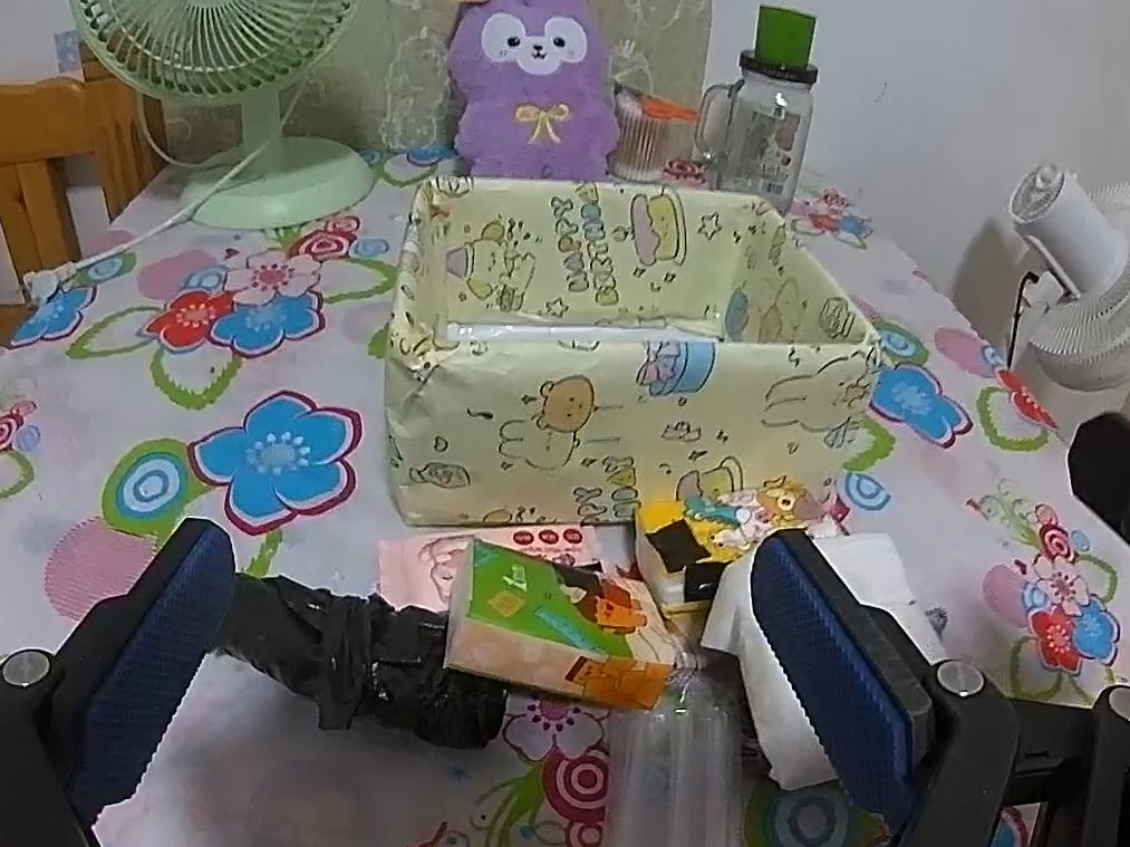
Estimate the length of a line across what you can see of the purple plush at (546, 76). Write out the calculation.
Actual size ≈ 13.8 cm
Opposite edges: (449, 85), (607, 72)
Apparent size = sqrt((607 - 449)^2 + (85 - 72)^2) = 159 px
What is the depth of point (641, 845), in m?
0.175
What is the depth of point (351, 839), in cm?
17.4
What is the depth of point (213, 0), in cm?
37.9
